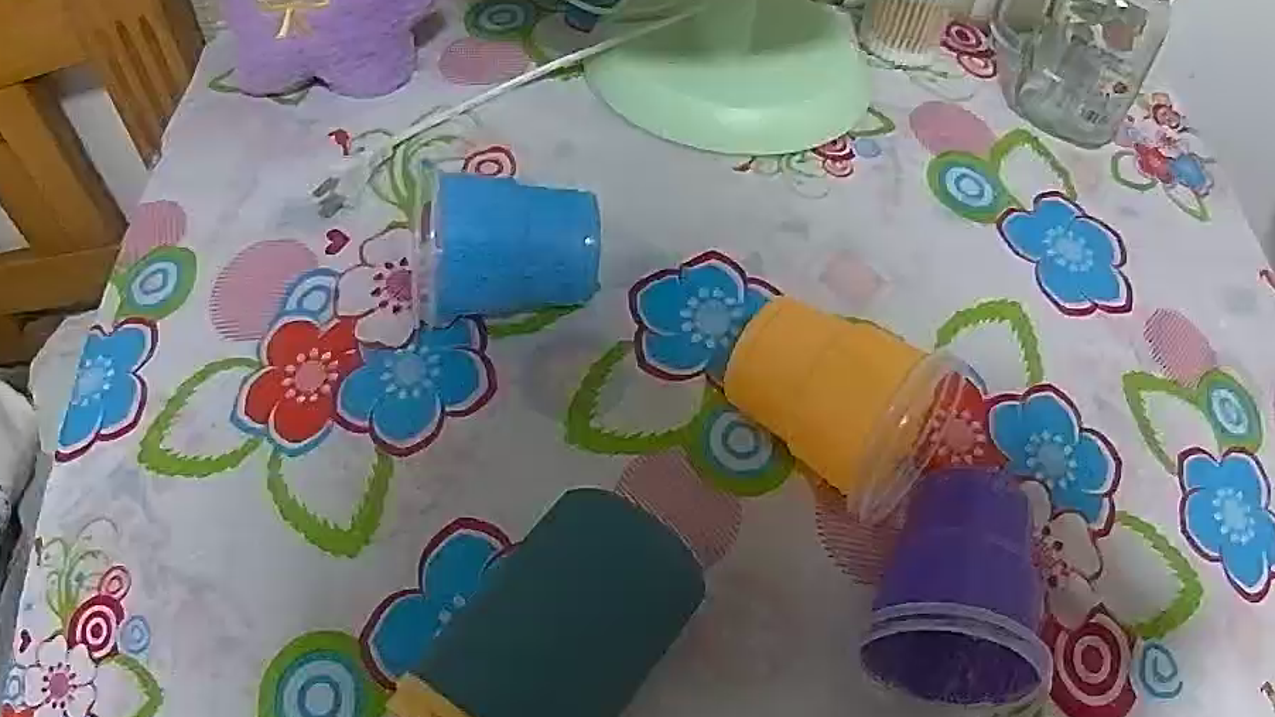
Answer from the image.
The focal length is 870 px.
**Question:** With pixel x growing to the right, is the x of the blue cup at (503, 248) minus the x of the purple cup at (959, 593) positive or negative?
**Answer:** Negative

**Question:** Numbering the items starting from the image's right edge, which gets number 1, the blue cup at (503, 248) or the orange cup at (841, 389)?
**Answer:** The orange cup

